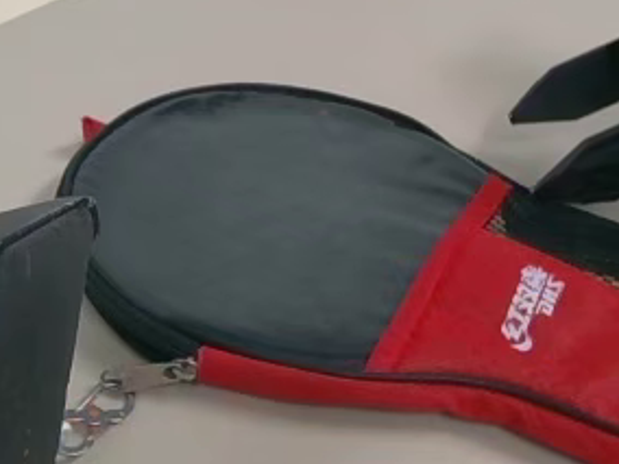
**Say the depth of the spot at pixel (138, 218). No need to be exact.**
34 centimeters

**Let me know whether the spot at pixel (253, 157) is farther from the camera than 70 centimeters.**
nope

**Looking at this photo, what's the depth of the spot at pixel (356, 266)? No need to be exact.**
32 centimeters

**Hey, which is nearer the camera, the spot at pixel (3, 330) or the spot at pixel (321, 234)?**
the spot at pixel (3, 330)

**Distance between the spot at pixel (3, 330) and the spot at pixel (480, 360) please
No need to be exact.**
23 centimeters

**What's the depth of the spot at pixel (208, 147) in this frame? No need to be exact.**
38 centimeters

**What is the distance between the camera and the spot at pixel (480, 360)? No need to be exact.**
28 centimeters

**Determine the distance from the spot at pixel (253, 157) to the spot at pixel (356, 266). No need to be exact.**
8 centimeters

